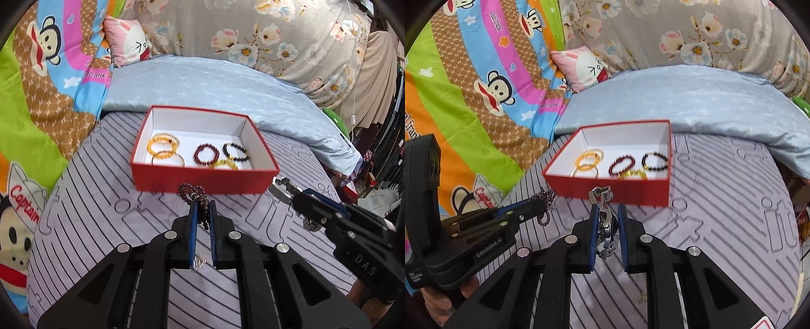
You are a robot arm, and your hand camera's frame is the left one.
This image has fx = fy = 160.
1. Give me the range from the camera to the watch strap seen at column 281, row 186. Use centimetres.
The watch strap seen at column 281, row 186 sits about 14.1 centimetres away.
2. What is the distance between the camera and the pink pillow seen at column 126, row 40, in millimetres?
574 millimetres, roughly.
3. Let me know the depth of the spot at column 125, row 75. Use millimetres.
It's 524 millimetres away.
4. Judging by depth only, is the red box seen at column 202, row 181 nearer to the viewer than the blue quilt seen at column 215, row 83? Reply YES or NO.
YES
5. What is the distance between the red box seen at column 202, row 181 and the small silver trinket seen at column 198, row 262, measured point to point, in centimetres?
I'd say 11.5 centimetres.
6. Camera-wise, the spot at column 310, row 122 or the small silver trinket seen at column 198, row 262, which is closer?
Going with the small silver trinket seen at column 198, row 262.
